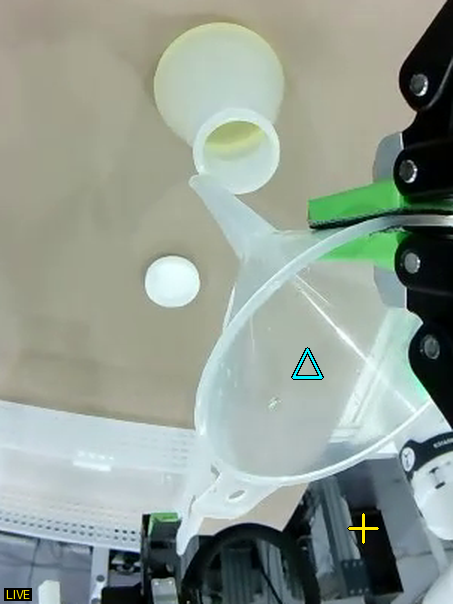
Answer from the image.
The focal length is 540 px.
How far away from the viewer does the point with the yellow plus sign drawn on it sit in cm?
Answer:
235.0
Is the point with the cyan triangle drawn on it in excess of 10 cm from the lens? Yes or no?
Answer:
yes
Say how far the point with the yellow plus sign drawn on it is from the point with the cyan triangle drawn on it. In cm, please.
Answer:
248.8
